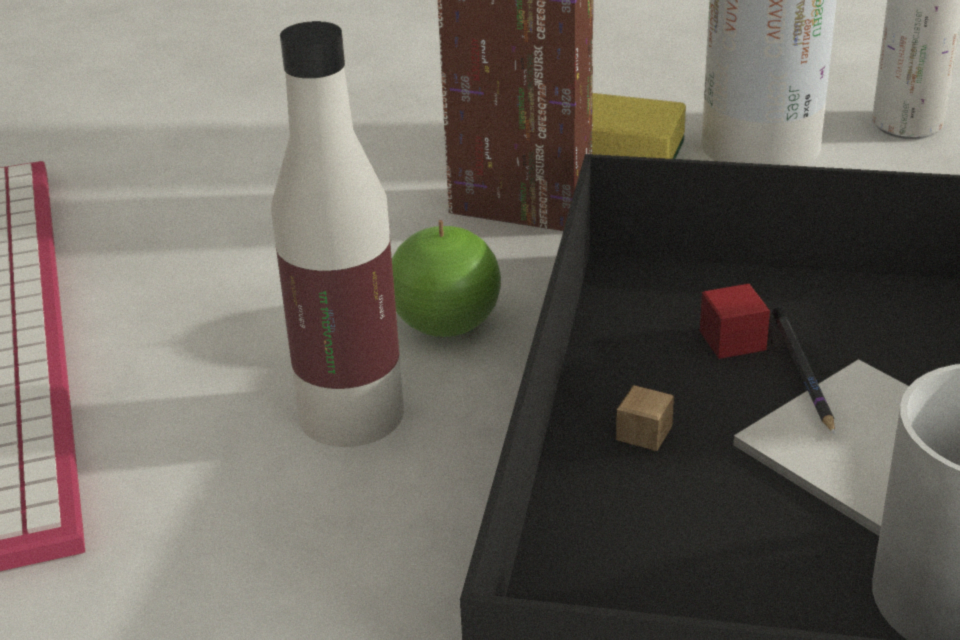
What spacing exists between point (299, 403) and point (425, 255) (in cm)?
11.9

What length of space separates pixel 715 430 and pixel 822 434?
2.26 inches

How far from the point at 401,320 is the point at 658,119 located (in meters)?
0.277

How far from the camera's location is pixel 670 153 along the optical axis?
3.414ft

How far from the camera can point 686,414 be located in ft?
2.643

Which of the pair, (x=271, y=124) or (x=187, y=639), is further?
(x=271, y=124)

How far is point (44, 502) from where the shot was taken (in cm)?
74.1

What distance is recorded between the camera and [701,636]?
1.893 ft

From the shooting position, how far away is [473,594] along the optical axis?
593mm

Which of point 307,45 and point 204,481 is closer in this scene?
point 307,45

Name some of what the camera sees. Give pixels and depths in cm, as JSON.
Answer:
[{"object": "cube", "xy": [644, 418], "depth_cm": 77.0}, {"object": "block", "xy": [734, 321], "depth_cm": 83.5}]

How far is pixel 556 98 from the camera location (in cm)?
93.0

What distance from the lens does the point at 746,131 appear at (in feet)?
3.379

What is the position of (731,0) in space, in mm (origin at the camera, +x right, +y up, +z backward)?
(173, 219, -987)

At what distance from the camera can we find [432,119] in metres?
1.136

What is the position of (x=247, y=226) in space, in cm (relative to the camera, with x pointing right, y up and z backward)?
(-16.2, 6.5, -100.5)

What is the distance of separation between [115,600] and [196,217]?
379 millimetres
